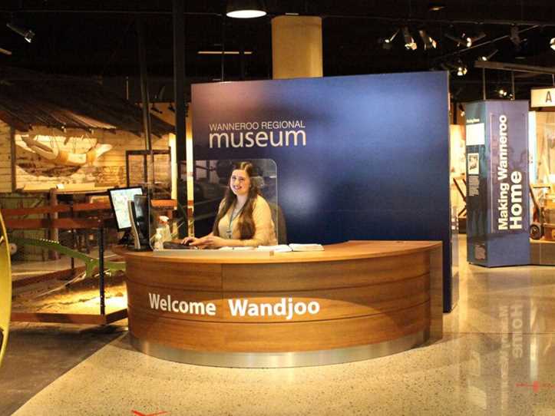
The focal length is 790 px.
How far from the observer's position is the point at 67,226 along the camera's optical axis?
773 centimetres

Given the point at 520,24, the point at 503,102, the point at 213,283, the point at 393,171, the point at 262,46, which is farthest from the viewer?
the point at 262,46

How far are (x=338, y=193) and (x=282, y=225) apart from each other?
145 cm

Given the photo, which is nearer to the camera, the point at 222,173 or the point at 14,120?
the point at 222,173

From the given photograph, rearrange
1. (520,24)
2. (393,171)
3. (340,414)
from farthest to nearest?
(520,24)
(393,171)
(340,414)

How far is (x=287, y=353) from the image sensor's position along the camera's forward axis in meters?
5.70

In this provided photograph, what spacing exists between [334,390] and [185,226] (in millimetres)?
2152

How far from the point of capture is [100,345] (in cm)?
653

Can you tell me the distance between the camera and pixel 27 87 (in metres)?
15.8

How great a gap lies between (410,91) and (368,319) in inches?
94.9

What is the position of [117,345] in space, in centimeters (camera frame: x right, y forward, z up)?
(-133, 653, -114)

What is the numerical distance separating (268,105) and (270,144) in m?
0.37

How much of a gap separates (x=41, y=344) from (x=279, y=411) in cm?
277

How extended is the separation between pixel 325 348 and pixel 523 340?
183 cm

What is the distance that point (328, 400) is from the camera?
4898 mm

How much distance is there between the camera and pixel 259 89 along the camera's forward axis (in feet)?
24.8

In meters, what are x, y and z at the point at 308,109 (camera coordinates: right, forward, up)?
(0.29, 7.46, 0.93)

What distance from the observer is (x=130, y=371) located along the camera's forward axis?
18.6 ft

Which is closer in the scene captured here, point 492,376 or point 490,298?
point 492,376

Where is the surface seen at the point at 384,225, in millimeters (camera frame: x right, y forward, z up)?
(985, 7292, -159)

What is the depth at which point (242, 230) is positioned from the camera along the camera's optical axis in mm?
6091

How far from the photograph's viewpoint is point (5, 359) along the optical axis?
20.0ft

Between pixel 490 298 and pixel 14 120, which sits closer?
pixel 490 298
